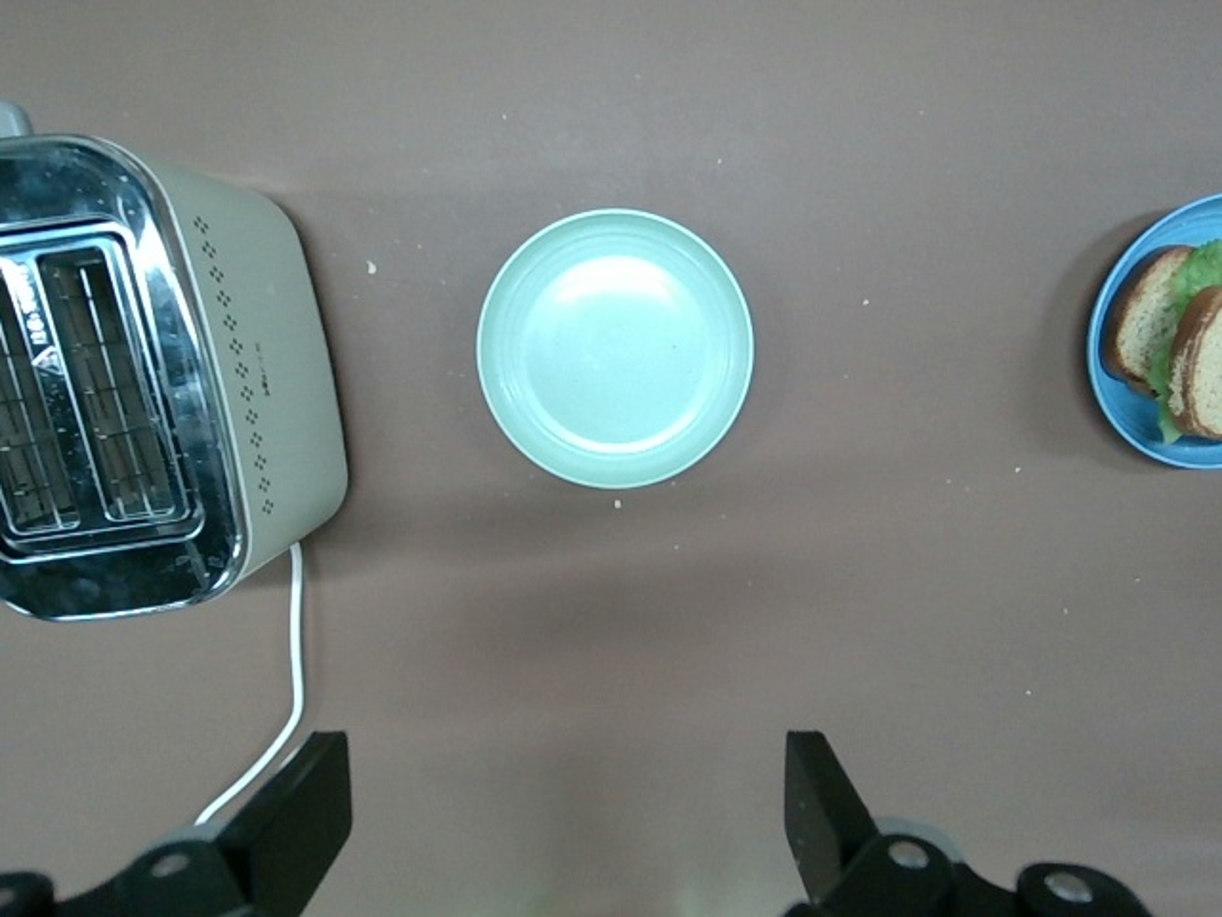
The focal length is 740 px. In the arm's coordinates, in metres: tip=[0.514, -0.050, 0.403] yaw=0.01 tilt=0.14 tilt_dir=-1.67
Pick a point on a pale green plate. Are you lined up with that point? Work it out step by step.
Pale green plate: pixel (615, 348)
Spot straight below the gripper: (611, 428)
Gap right in the picture ≈ 0.006 m
Gap up in the picture ≈ 0.059 m
Picture right, in the arm's axes = (cos(yaw), sin(yaw)) = (cos(0.01), sin(0.01)) = (1.000, 0.010)
Picture up, in the arm's axes = (-sin(yaw), cos(yaw)) = (-0.010, 1.000)
Move = gap right * picture right + gap up * picture up = 0.006 * (1.000, 0.010) + 0.059 * (-0.010, 1.000) = (0.005, 0.059) m
New position = tip + move = (0.514, -0.050) + (0.005, 0.059) = (0.519, 0.009) m
Length of the move = sqrt(0.005^2 + 0.059^2) = 0.059 m
Lined up (within 0.02 m)? 0.059 >= 0.02, so no
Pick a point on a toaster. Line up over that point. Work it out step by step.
Toaster: pixel (136, 373)
Spot straight below the gripper: (611, 428)
Gap right in the picture ≈ -0.237 m
Gap up in the picture ≈ 0.064 m
Picture right, in the arm's axes = (cos(yaw), sin(yaw)) = (cos(0.01), sin(0.01)) = (1.000, 0.010)
Picture up, in the arm's axes = (-sin(yaw), cos(yaw)) = (-0.010, 1.000)
Move = gap right * picture right + gap up * picture up = -0.237 * (1.000, 0.010) + 0.064 * (-0.010, 1.000) = (-0.238, 0.062) m
New position = tip + move = (0.514, -0.050) + (-0.238, 0.062) = (0.276, 0.012) m
Length of the move = sqrt((-0.238)^2 + 0.062^2) = 0.246 m
Lined up already (within 0.02 m)? 0.246 >= 0.02, so no
